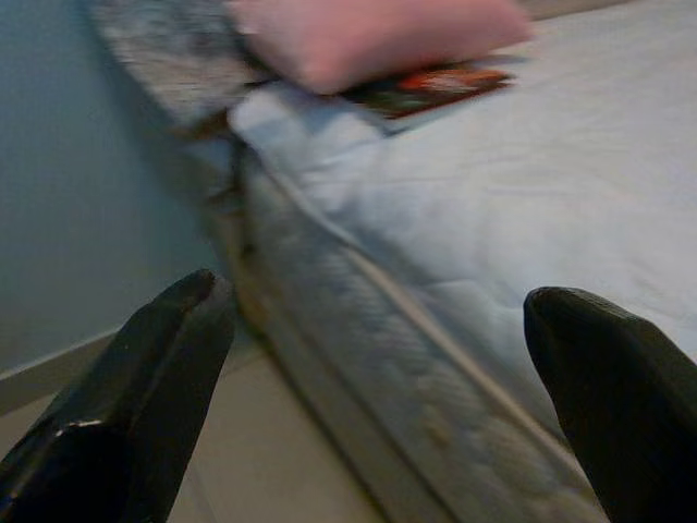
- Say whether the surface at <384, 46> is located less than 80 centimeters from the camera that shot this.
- yes
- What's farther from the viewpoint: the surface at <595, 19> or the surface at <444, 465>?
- the surface at <595, 19>
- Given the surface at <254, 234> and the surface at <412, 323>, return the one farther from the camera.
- the surface at <254, 234>
